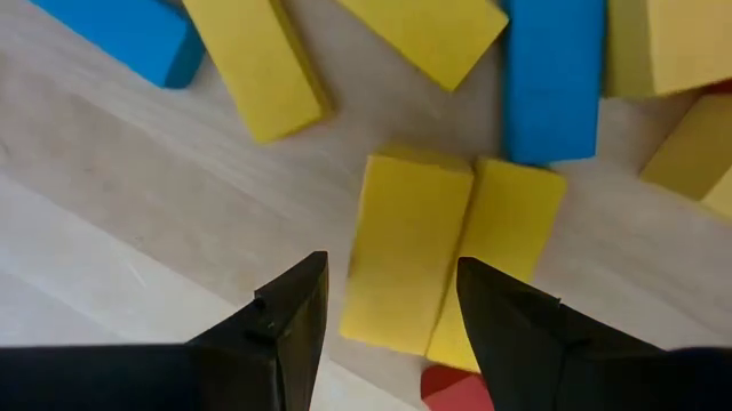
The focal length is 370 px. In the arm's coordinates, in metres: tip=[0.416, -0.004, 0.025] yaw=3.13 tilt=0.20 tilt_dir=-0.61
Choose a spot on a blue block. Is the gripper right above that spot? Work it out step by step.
Blue block: pixel (555, 35)
Going straight down, the gripper lands at: (403, 274)
Gap right in the picture ~ 0.039 m
Gap up in the picture ~ 0.066 m
Picture right, in the arm's axes = (cos(yaw), sin(yaw)) = (cos(3.13), sin(3.13)) = (-1.000, 0.012)
Picture up, in the arm's axes = (-sin(yaw), cos(yaw)) = (-0.012, -1.000)
Move = gap right * picture right + gap up * picture up = 0.039 * (-1.000, 0.012) + 0.066 * (-0.012, -1.000) = (-0.040, -0.066) m
New position = tip + move = (0.416, -0.004) + (-0.040, -0.066) = (0.376, -0.070) m
Length of the move = sqrt((-0.040)**2 + (-0.066)**2) = 0.077 m
Lined up (within 0.02 m)? 0.077 >= 0.02, so no
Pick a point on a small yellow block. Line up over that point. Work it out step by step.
Small yellow block: pixel (415, 193)
Going straight down, the gripper lands at: (403, 274)
Gap right in the picture ~ 0.003 m
Gap up in the picture ~ 0.024 m
Picture right, in the arm's axes = (cos(yaw), sin(yaw)) = (cos(3.13), sin(3.13)) = (-1.000, 0.012)
Picture up, in the arm's axes = (-sin(yaw), cos(yaw)) = (-0.012, -1.000)
Move = gap right * picture right + gap up * picture up = 0.003 * (-1.000, 0.012) + 0.024 * (-0.012, -1.000) = (-0.003, -0.024) m
New position = tip + move = (0.416, -0.004) + (-0.003, -0.024) = (0.413, -0.028) m
Length of the move = sqrt((-0.003)**2 + (-0.024)**2) = 0.024 m
Lined up to begin with (within 0.02 m)? 0.024 >= 0.02, so no
